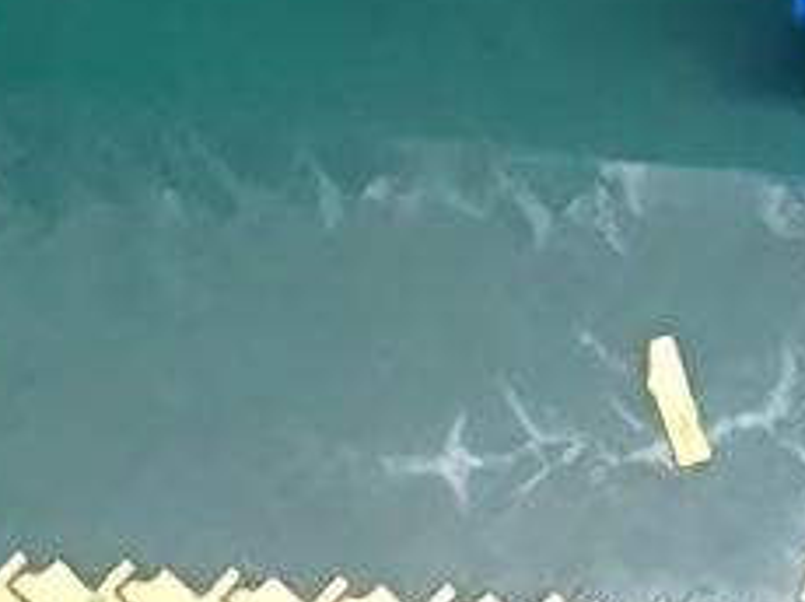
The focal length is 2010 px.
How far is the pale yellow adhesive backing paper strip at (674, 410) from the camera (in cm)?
32.3
